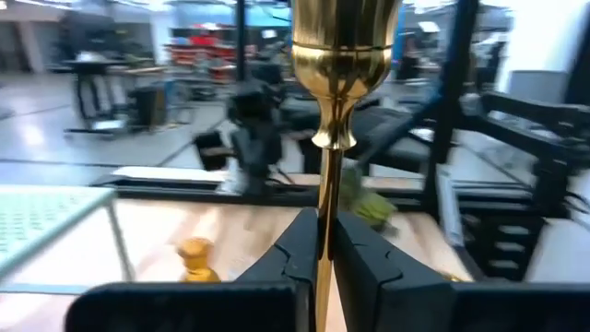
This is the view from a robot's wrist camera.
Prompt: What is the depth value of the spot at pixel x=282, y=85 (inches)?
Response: 19.6

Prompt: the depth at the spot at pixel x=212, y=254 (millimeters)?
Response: 476

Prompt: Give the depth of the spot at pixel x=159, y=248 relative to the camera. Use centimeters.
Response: 48.3

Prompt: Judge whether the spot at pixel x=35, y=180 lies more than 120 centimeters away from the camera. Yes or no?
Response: Yes.

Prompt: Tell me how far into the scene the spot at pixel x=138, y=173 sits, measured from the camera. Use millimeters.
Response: 734

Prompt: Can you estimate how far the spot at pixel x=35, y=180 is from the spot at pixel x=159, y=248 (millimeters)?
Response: 2627

